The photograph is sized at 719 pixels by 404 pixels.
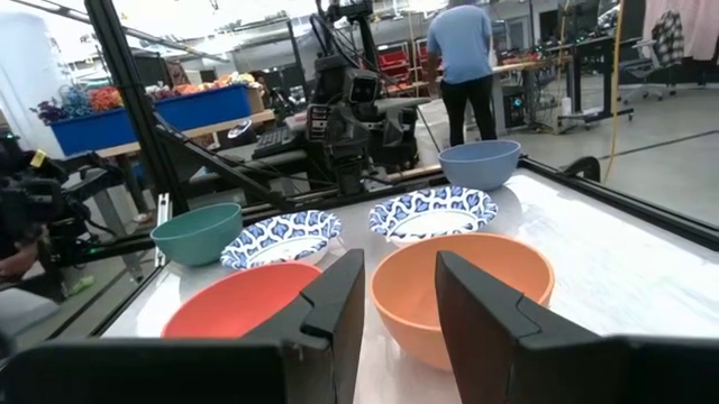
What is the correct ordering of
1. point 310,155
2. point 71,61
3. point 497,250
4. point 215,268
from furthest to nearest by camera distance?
point 71,61 > point 310,155 > point 215,268 > point 497,250

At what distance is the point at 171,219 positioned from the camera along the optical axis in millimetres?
668

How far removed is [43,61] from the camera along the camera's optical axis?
3.158 m

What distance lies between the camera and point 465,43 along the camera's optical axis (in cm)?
245.9

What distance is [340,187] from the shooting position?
77.8 centimetres

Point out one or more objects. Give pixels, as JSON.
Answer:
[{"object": "person", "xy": [456, 56]}]

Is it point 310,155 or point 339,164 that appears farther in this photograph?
point 310,155

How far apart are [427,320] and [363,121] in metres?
0.357

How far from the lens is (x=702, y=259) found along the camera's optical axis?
38.7cm

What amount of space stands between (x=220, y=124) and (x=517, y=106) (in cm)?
334.5

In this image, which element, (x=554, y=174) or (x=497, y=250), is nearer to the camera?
(x=497, y=250)

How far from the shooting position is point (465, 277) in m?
0.083

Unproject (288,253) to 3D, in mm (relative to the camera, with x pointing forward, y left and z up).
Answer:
(571, 120, -76)

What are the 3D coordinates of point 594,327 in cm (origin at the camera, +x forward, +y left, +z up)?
(32.6, -20.9, -11.1)

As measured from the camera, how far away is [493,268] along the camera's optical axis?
0.346 metres

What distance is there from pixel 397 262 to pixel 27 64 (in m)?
4.155

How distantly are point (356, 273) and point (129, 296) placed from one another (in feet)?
2.069

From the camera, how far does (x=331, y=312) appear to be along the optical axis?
6.6 cm
